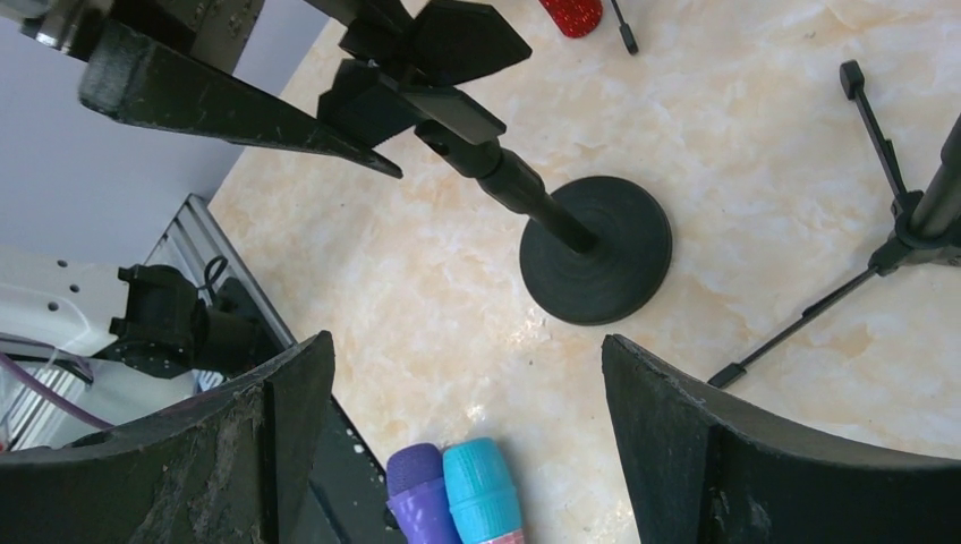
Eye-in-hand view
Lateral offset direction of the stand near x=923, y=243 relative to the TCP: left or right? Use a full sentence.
With the gripper as reference, the stand near x=923, y=243 sits to the right.

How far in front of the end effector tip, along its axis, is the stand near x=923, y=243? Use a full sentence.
The remaining forward travel before the fingers are even with the stand near x=923, y=243 is 7.6 centimetres.

